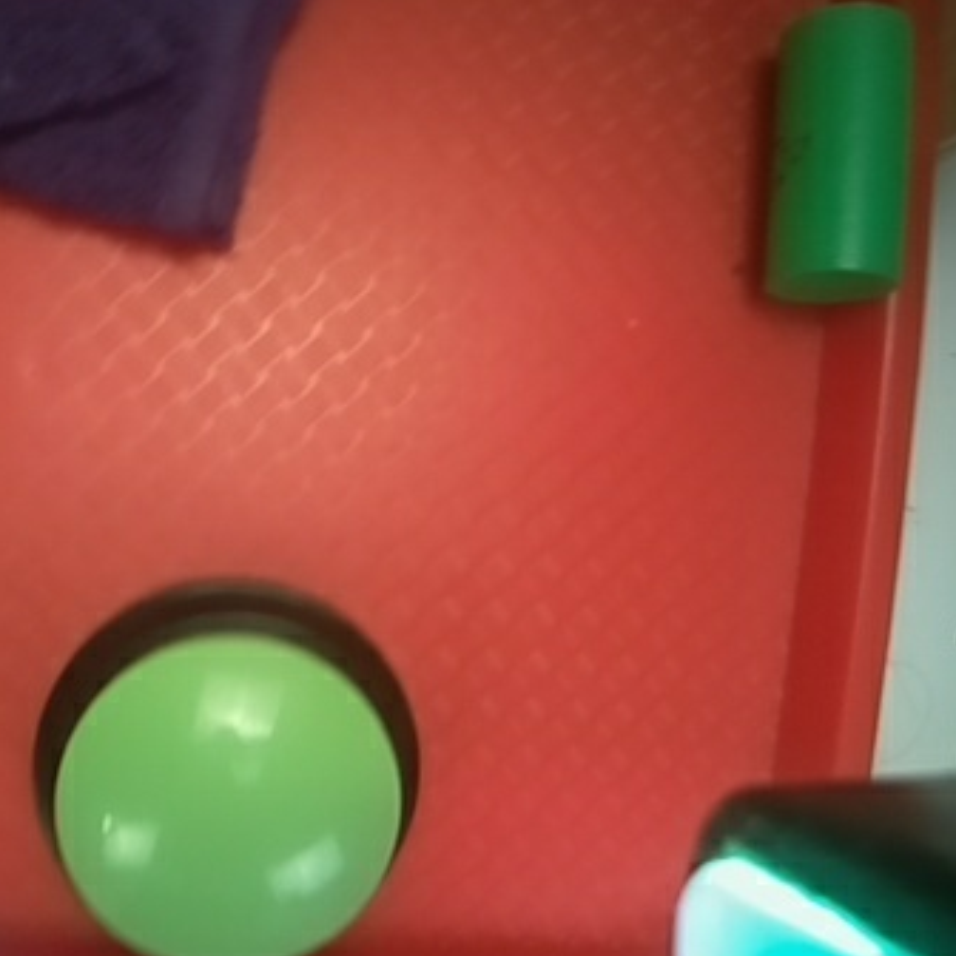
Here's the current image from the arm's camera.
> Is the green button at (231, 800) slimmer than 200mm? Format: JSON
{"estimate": true}
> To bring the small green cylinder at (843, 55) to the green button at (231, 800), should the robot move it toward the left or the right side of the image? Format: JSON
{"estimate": "left"}
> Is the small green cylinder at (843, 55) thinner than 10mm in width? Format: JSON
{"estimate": false}
